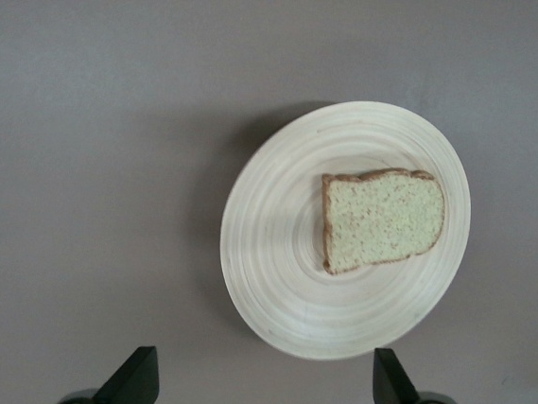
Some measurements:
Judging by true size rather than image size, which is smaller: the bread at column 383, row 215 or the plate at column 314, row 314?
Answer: bread
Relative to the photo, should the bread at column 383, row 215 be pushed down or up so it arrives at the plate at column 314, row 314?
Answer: down
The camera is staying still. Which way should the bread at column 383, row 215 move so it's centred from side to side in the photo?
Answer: left
